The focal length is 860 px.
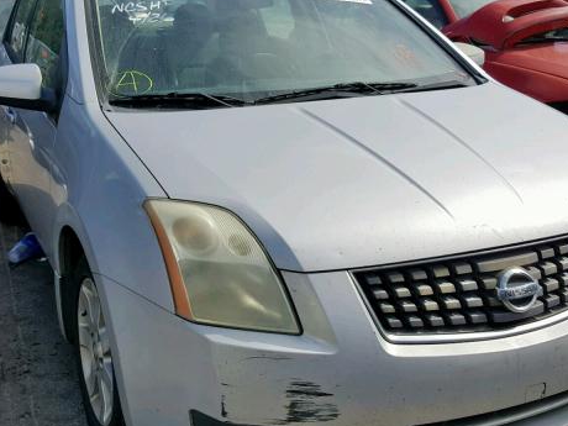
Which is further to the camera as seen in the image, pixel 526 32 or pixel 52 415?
pixel 526 32

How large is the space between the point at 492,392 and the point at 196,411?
786 mm

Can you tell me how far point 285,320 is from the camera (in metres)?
2.23

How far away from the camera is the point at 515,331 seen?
233cm

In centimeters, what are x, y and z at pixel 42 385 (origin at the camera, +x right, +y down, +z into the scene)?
(-96, 69, 345)

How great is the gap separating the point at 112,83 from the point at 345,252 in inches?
53.2

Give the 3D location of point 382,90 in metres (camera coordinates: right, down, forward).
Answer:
(0.39, -0.48, 3.38)

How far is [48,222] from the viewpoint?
3494 mm

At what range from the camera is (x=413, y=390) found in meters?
2.20

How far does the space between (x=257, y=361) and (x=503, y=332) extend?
67 cm

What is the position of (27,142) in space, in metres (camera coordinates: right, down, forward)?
(-1.17, -0.32, 3.92)

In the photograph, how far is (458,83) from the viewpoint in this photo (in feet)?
11.7

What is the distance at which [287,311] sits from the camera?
2.23 m

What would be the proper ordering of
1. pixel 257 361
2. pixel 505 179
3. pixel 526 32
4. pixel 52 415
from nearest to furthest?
pixel 257 361 < pixel 505 179 < pixel 52 415 < pixel 526 32

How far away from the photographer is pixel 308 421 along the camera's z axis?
2.22m

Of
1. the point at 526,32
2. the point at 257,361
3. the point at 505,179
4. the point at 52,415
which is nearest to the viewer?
the point at 257,361

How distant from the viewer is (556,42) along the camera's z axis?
628 cm

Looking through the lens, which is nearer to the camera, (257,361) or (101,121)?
(257,361)

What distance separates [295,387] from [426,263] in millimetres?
479

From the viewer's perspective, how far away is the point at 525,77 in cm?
564

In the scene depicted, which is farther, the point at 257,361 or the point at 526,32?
the point at 526,32

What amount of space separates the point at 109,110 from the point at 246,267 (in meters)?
1.02

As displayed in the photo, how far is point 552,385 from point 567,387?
0.07 metres
